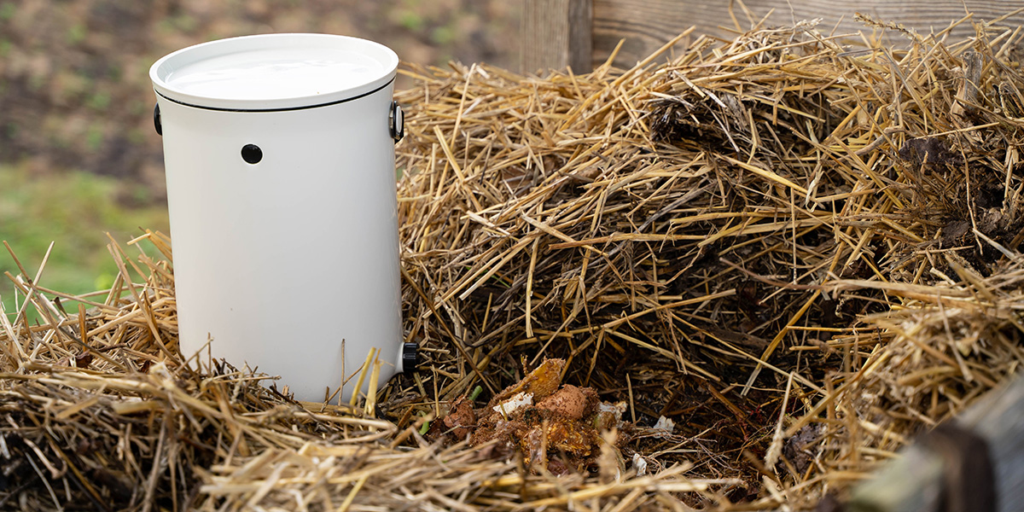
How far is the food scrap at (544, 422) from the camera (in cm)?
193.4
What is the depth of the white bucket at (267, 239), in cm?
191.8
